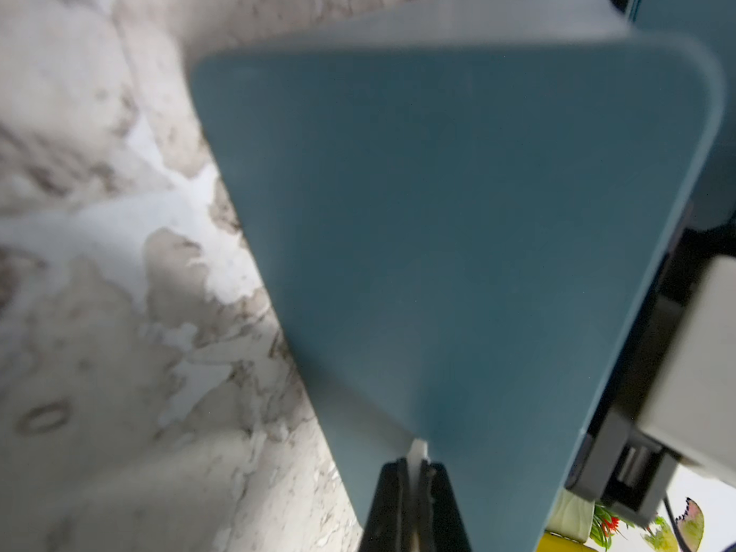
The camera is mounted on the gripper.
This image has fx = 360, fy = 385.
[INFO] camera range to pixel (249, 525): 91 mm
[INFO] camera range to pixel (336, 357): 86 mm
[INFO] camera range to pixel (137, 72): 53 mm
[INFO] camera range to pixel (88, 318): 53 mm
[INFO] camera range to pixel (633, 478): 99 mm
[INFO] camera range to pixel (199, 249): 66 mm
